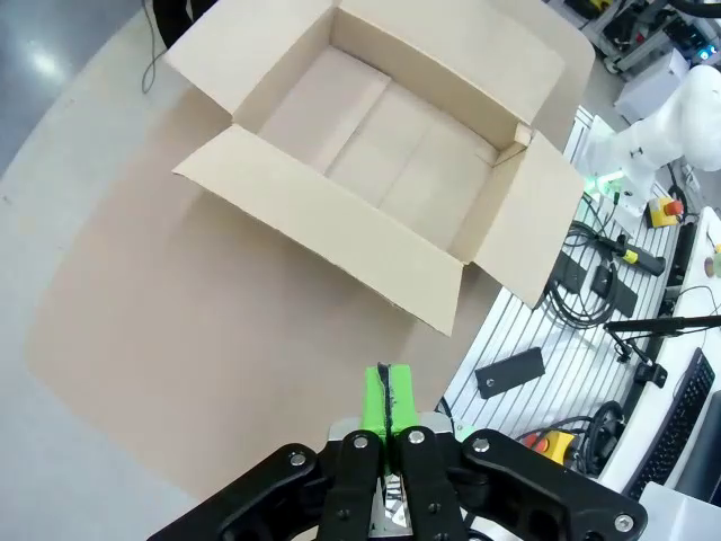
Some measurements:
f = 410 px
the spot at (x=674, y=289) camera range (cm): 83.5
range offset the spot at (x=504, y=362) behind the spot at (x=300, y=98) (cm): 10.5
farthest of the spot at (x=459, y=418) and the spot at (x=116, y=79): spot at (x=116, y=79)
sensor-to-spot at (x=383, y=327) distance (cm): 58.8
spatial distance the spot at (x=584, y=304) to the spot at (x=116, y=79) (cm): 193.7
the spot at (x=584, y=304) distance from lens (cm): 80.9
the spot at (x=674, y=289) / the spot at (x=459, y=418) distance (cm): 68.3
